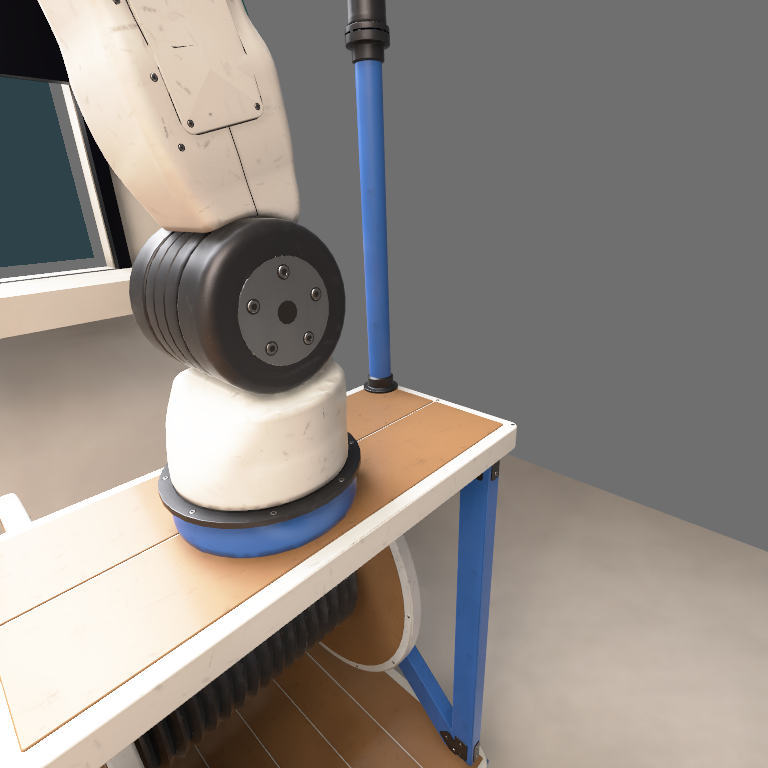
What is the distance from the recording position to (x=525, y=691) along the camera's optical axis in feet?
3.589

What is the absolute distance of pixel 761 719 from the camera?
40.15 inches

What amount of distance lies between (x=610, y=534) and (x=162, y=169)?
1.710 m

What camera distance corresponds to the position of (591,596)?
52.84 inches

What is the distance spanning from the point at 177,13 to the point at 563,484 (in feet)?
6.238

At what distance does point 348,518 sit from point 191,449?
0.478 ft

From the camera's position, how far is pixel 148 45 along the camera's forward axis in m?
0.253

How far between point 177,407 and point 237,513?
0.350 ft

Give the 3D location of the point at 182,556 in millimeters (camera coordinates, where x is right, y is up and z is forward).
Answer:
(-163, -139, 374)

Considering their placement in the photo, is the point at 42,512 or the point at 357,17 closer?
the point at 357,17

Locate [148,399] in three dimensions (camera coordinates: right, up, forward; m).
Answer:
(-0.661, -0.044, 1.300)

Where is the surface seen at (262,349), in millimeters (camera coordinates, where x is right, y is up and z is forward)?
(-86, 24, 328)

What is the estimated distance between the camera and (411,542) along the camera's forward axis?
1.575 meters

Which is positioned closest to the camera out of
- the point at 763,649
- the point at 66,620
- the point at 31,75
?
the point at 66,620

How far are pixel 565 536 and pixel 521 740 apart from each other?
70.9 centimetres

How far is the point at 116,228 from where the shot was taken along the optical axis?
1109 millimetres

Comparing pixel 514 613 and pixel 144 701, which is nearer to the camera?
pixel 144 701

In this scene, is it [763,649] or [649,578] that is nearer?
[763,649]

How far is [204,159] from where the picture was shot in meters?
0.287

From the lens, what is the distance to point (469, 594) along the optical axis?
68.6 cm

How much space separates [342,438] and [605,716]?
1.081 m

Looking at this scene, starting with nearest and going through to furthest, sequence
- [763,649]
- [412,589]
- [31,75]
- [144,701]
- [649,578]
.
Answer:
[144,701]
[412,589]
[31,75]
[763,649]
[649,578]

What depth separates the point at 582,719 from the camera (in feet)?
3.386
